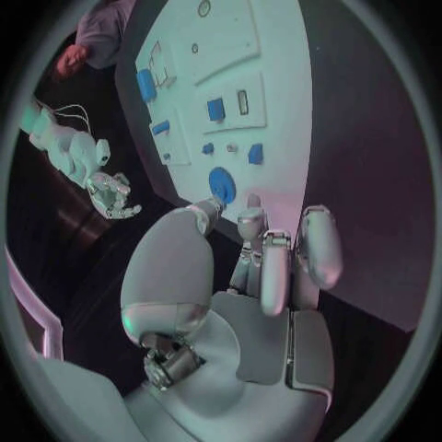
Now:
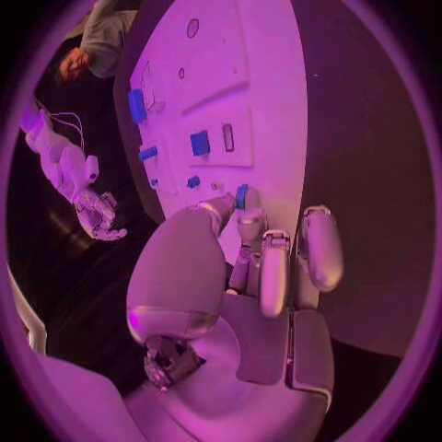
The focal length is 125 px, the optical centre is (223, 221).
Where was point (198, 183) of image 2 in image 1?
[212, 149]
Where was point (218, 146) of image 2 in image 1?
[233, 111]
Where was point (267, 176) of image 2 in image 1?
[279, 134]
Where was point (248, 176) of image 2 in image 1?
[261, 136]
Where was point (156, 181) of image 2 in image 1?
[168, 155]
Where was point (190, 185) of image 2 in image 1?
[204, 152]
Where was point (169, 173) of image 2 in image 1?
[183, 144]
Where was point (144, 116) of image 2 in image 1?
[154, 94]
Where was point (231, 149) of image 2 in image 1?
[246, 112]
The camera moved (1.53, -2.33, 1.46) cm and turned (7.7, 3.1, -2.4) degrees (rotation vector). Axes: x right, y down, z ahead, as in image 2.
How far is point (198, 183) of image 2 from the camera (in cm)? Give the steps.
Same point in image 1: (212, 149)
Lens distortion: too large to triangulate
Depth by eye ≈ 19.8 cm
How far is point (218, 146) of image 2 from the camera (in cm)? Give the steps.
Same point in image 1: (233, 111)
Lens distortion: too large to triangulate
Depth by eye ≈ 13.6 cm
